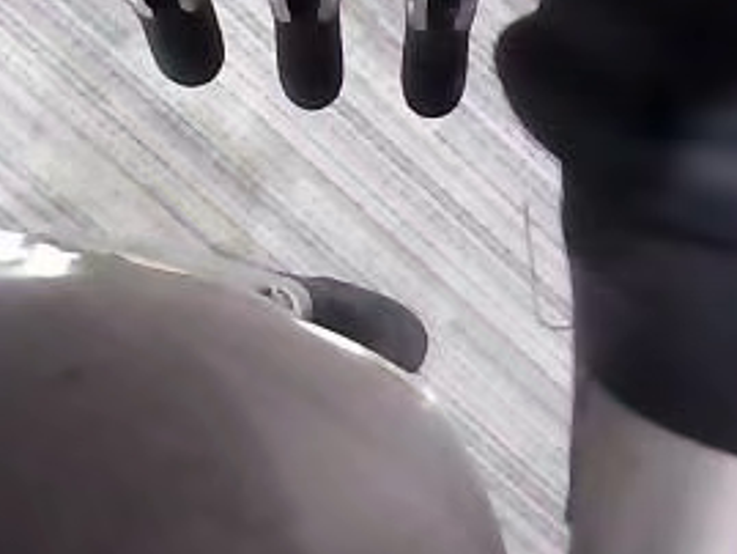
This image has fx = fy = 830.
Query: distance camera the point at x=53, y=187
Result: about 56.6 centimetres
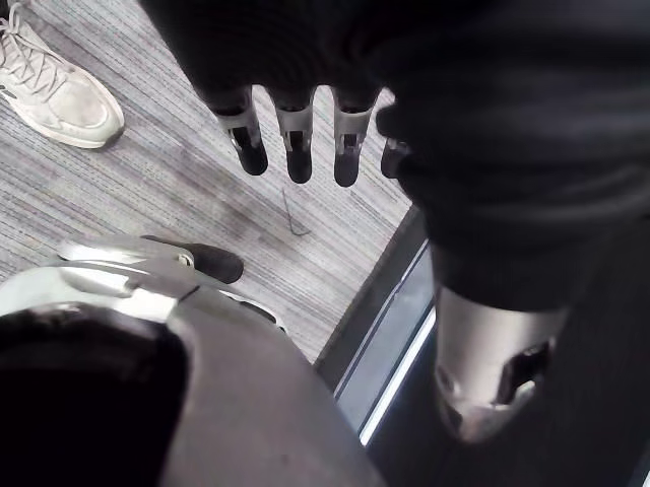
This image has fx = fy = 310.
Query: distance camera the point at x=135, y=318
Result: about 12.6 centimetres
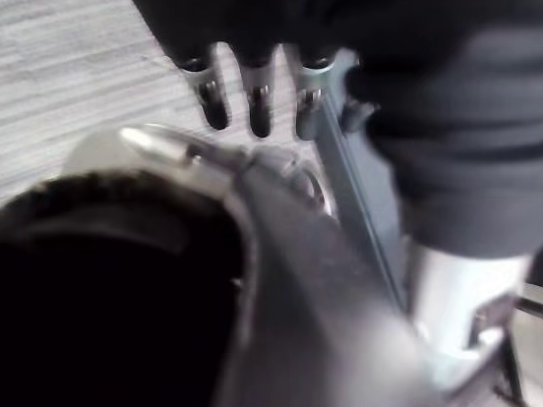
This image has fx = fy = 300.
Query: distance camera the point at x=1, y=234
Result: about 12.7 centimetres
